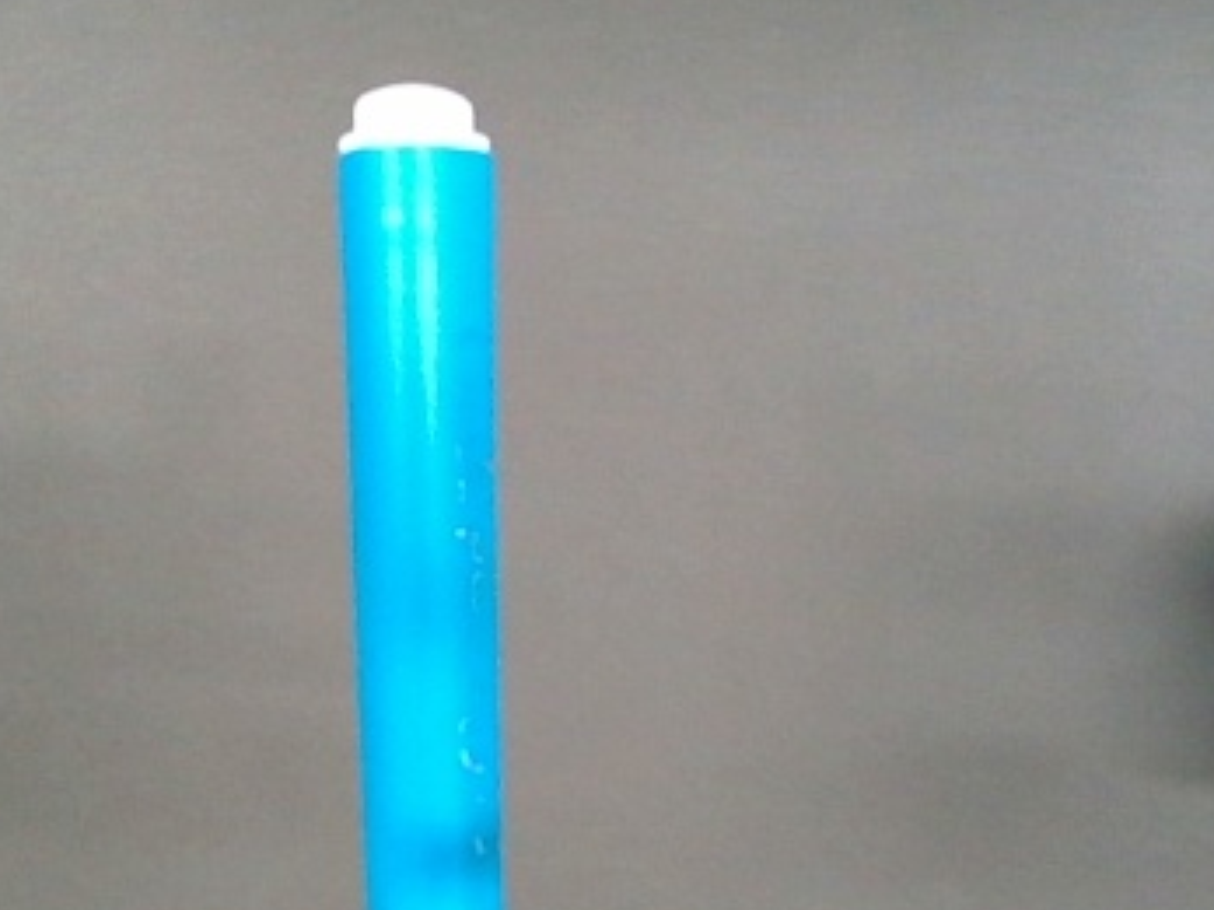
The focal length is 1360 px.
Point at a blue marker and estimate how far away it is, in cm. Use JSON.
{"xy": [411, 159], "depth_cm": 13.0}
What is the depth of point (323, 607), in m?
0.390
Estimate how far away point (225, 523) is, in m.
0.382
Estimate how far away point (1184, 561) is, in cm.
39.1
